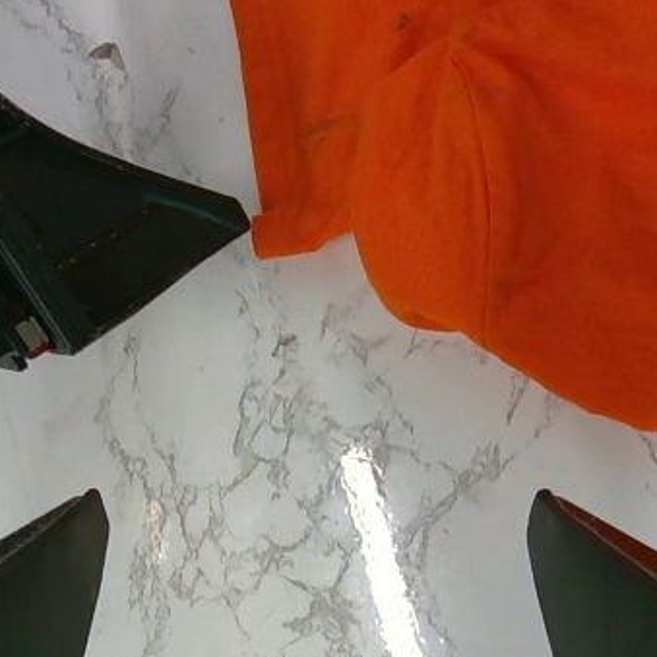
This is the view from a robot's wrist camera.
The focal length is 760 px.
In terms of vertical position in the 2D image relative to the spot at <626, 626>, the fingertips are further up.
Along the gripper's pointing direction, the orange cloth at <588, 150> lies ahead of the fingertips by 14 cm.
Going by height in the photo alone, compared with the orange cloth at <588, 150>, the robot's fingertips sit lower.
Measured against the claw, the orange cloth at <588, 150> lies right.
